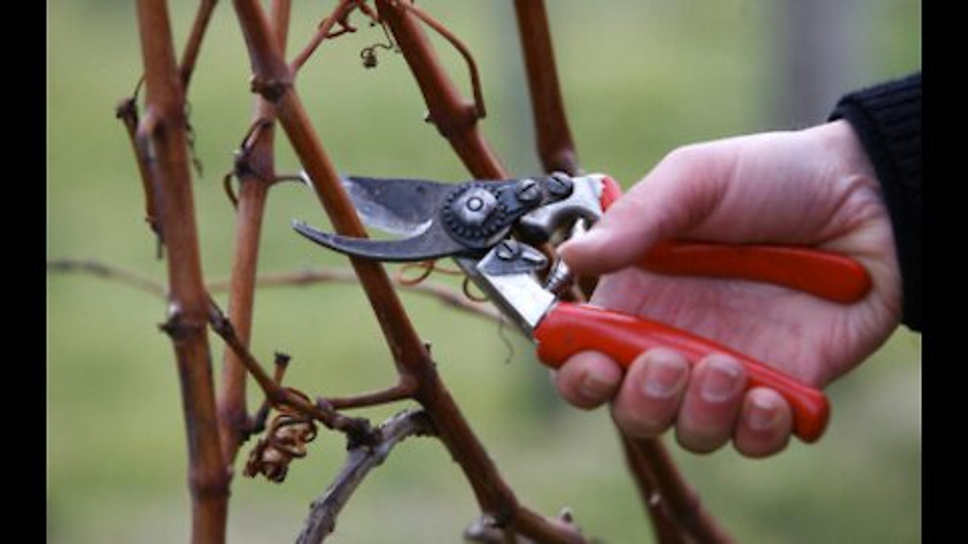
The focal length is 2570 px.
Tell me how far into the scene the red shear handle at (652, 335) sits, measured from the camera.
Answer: 92 cm
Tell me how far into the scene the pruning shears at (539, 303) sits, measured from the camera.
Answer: 92 cm
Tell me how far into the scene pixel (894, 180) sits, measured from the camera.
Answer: 95 cm
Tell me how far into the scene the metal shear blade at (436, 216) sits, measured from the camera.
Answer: 94 cm
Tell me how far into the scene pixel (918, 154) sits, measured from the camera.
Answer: 94 cm
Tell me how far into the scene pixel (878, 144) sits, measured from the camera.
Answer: 96 cm
